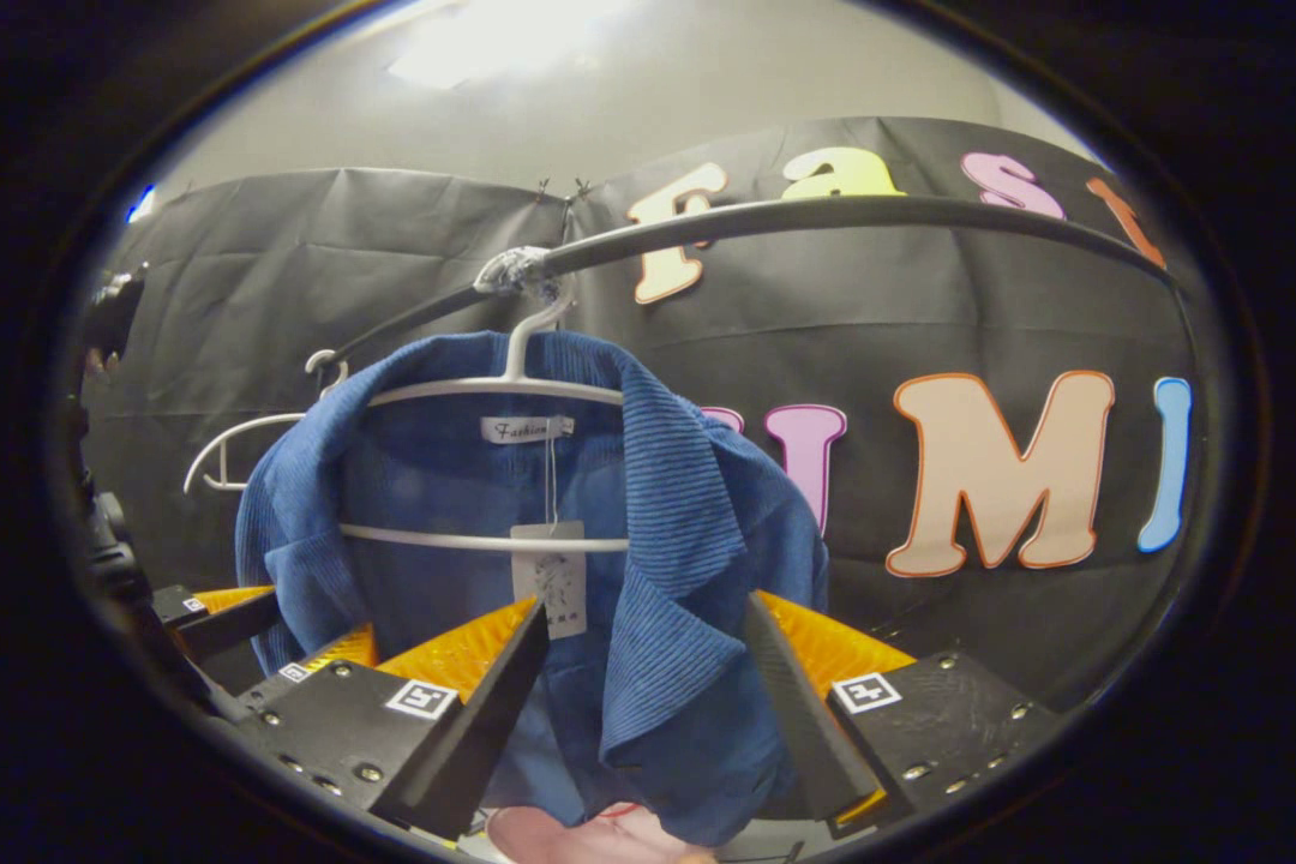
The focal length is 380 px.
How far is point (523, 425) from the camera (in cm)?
19.1
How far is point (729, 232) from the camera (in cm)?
14.9
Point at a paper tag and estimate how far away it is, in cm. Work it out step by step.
Location: (505, 430)
Edge pixels: (481, 430), (573, 430)
Size in the image = 573 − 481 = 92 px
Real size ≈ 4.9 cm
Distance from the camera = focal length × real size ÷ size in the image = 380 × 4.9 ÷ 92 = 20.2 cm
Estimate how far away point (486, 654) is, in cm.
9.4
